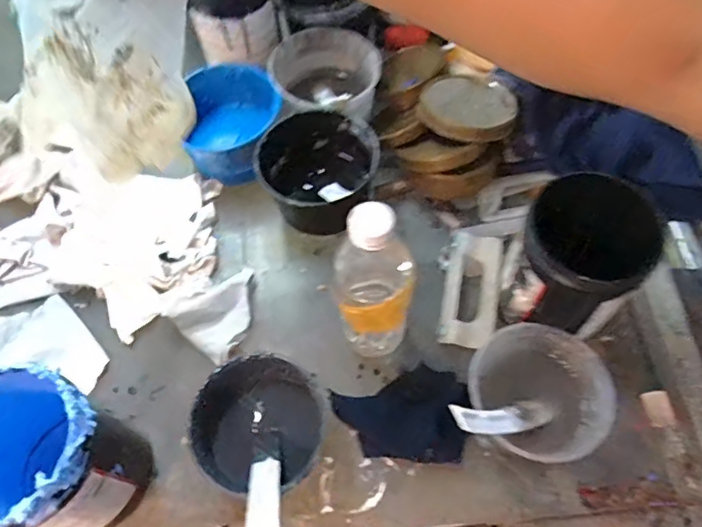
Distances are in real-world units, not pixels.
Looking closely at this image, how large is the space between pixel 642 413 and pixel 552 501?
0.131 meters

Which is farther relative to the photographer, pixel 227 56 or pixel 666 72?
pixel 227 56

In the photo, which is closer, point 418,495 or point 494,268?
point 418,495

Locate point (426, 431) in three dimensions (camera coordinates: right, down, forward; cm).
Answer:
(7.0, 15.4, 50.8)

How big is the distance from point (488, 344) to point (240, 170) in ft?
1.071

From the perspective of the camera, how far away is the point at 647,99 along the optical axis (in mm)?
296

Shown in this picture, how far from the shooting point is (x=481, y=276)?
22.16 inches

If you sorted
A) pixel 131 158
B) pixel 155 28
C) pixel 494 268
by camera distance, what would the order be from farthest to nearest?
1. pixel 494 268
2. pixel 131 158
3. pixel 155 28

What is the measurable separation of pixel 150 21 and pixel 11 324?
38.0 centimetres

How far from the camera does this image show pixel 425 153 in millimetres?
581

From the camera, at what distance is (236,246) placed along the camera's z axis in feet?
2.010

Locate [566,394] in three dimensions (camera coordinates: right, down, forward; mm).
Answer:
(191, 116, 486)

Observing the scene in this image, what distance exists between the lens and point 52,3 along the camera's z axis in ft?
1.017

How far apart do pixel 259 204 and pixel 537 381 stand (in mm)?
351

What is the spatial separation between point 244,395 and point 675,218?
18.49 inches

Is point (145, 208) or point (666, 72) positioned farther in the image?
point (145, 208)

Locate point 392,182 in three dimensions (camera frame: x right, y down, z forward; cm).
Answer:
(4.7, -9.2, 62.0)

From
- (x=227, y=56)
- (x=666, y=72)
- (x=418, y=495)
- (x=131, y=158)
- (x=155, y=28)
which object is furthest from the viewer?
(x=227, y=56)

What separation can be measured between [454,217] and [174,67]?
0.334 m

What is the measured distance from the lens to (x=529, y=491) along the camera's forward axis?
0.506m

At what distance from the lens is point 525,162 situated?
0.609 metres

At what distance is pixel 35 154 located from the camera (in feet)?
1.284

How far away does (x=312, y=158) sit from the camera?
2.054ft
